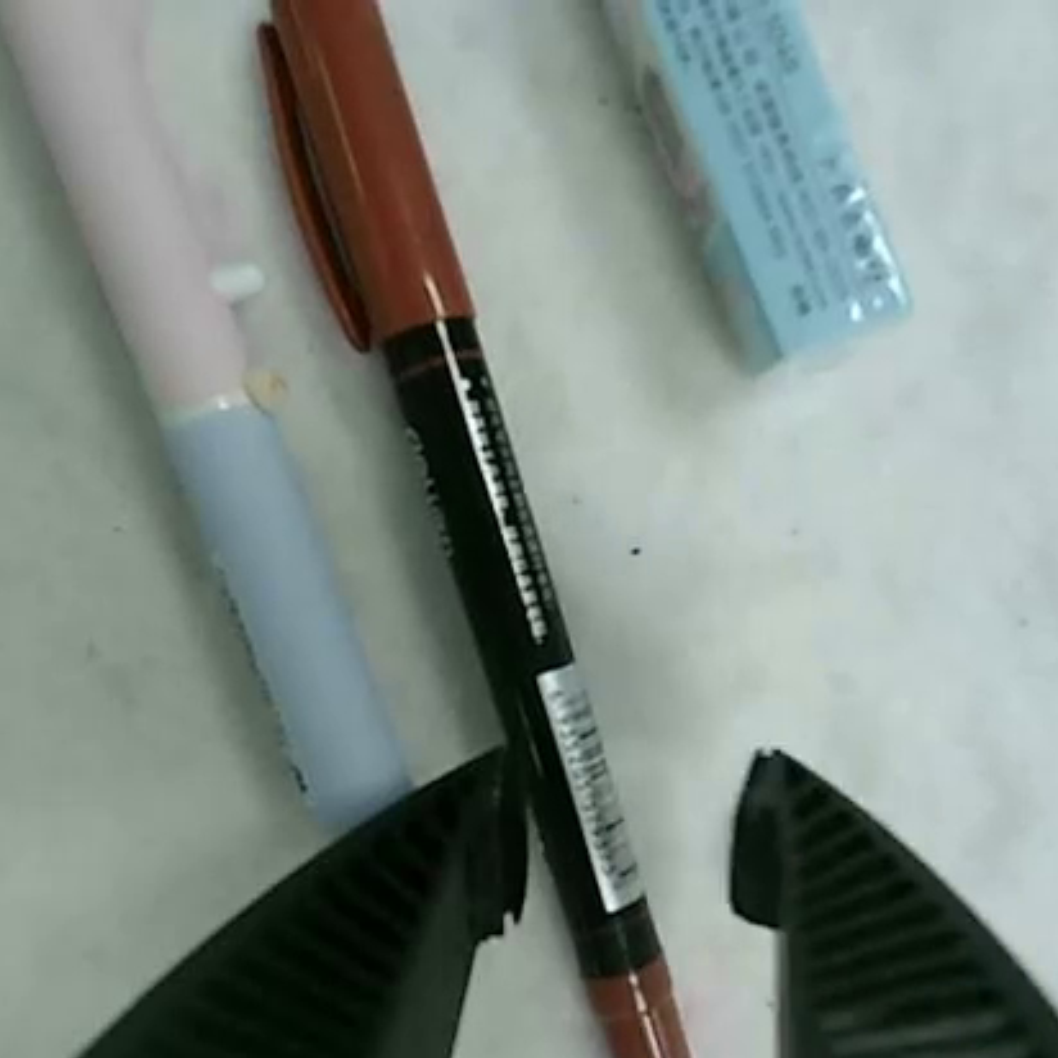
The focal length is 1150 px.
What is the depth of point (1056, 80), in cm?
15.0
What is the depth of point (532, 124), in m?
0.145
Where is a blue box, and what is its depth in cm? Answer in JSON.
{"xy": [758, 168], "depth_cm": 13.6}
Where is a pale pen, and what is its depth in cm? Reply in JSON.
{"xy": [234, 514], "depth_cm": 13.7}
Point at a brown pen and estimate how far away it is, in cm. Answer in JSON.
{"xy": [517, 620], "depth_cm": 14.0}
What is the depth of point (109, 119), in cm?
13.6
